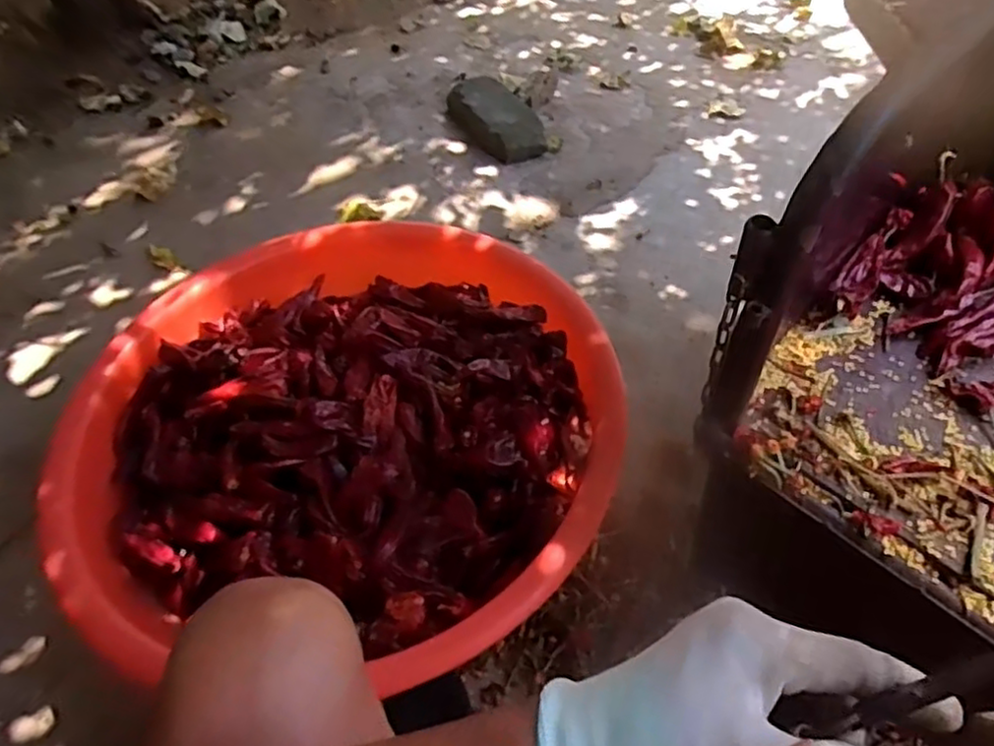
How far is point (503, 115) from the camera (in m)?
1.350
